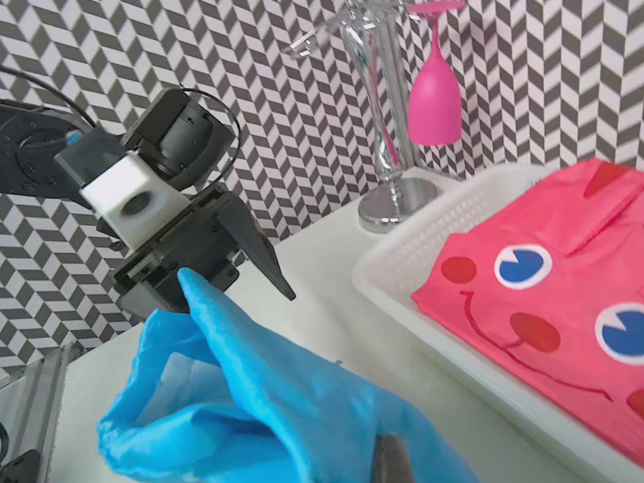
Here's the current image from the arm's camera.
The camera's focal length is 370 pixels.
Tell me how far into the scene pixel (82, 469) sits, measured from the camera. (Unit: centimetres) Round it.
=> It's 42 cm away.
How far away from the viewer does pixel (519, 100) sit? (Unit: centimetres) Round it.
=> It's roughly 52 cm from the lens.
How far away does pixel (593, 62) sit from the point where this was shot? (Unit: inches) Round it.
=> It's roughly 16 in from the lens.
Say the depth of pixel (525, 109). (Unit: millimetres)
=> Around 513 mm.
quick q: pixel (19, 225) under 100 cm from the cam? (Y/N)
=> Y
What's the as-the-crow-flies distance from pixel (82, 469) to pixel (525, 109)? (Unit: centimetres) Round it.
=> About 69 cm, straight-line.
